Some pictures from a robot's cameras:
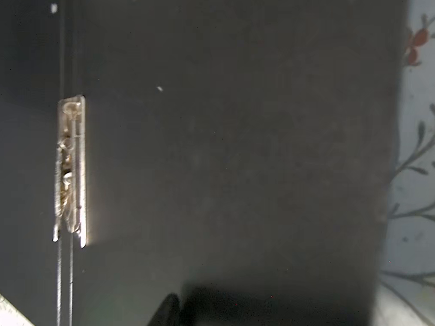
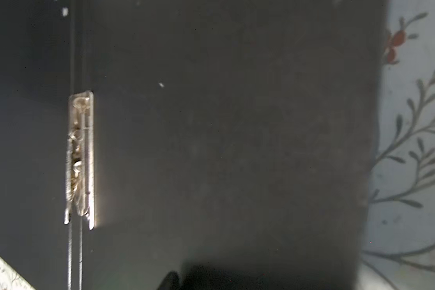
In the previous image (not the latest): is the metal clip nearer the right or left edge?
Left.
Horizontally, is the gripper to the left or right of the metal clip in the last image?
Right.
